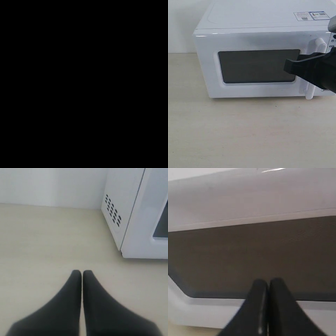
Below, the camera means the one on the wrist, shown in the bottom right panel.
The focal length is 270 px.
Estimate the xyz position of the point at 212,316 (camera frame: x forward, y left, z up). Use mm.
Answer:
(369, 52, -85)

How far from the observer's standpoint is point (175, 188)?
0.210 m

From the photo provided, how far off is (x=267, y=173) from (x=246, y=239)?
0.271ft

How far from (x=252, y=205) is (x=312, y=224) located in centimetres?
5.0

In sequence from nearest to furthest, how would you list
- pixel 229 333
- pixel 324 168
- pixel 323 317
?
pixel 229 333 → pixel 324 168 → pixel 323 317

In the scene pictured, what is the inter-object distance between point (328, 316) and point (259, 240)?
120mm

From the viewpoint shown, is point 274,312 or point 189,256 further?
point 189,256

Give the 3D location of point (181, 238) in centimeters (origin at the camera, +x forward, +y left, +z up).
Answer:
(27.7, 7.1, 1.4)

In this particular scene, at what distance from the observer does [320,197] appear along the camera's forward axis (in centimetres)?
17.9

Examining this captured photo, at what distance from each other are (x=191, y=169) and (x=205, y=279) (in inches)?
6.07

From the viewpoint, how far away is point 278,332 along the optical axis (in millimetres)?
82

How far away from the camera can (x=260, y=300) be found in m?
0.096

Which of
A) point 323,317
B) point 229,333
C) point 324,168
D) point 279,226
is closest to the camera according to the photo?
point 229,333

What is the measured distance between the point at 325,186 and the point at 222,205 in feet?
0.263

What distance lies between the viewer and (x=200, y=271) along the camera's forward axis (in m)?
0.319

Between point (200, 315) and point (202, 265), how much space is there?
97mm

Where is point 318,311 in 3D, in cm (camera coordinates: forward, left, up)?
(29.4, -7.2, -6.4)

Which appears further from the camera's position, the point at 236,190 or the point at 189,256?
the point at 189,256

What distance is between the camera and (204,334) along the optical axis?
0.431m

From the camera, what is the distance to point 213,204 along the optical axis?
0.687 feet

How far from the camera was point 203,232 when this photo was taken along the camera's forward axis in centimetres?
25.6

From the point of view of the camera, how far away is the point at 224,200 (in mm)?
204

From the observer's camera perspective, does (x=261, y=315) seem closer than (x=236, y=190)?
Yes
